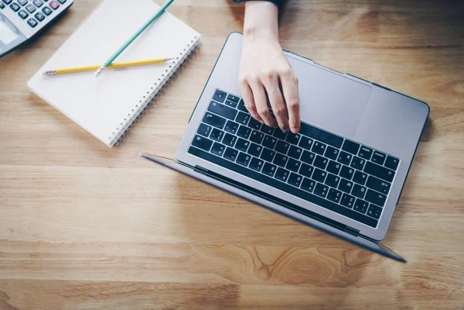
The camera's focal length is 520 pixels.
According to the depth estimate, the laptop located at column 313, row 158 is 27.3 in from the camera.
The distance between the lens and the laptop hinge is 27.0 in.
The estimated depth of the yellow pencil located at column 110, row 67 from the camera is 29.1 in.
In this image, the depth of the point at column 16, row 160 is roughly 29.1 in.
